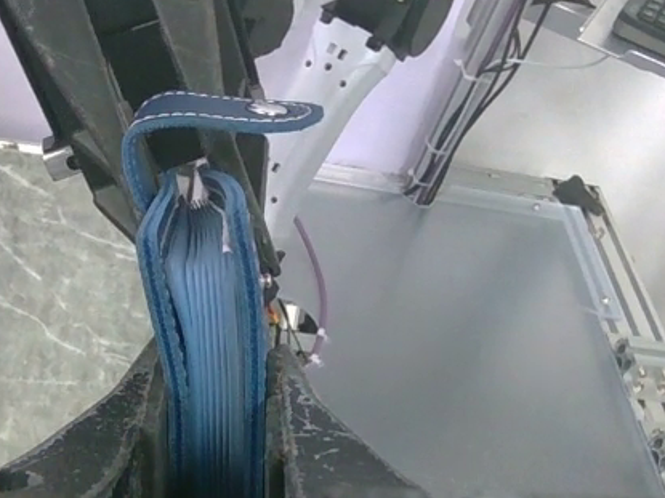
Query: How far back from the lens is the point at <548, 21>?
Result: ~78.2 centimeters.
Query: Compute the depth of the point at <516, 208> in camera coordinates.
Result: ~98.1 centimeters.
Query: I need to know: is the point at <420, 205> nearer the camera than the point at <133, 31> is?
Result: No.
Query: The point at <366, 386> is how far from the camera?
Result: ~70.6 centimeters.
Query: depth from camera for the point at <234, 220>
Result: ~12.3 centimeters.
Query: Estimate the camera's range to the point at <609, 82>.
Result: ~107.9 centimeters.
